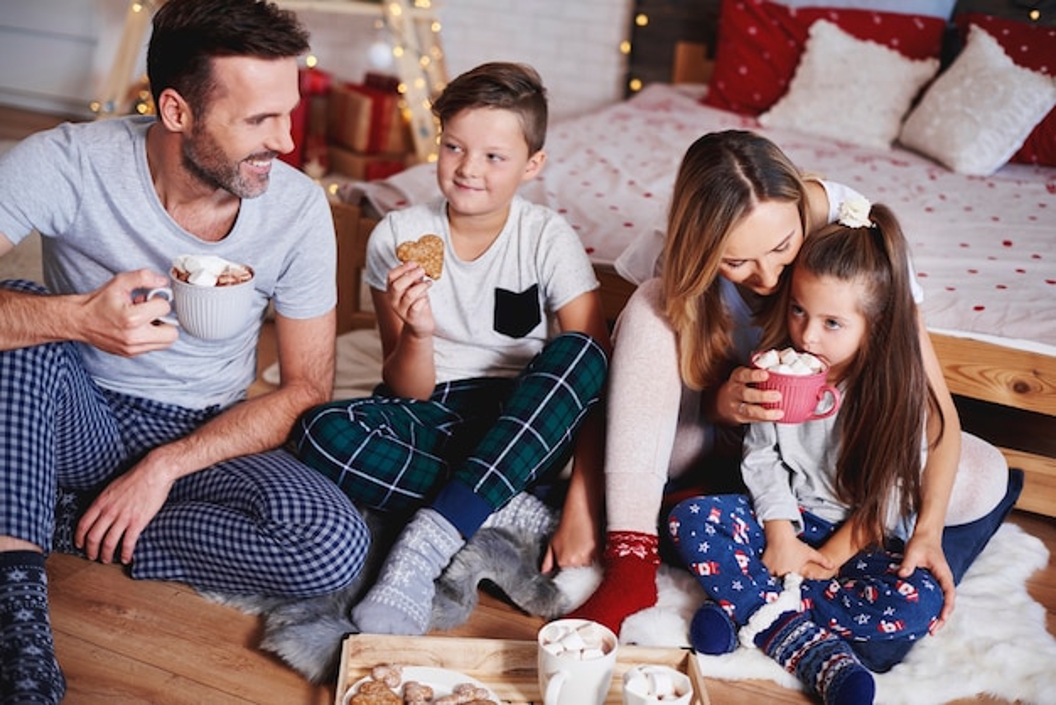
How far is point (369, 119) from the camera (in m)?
4.465
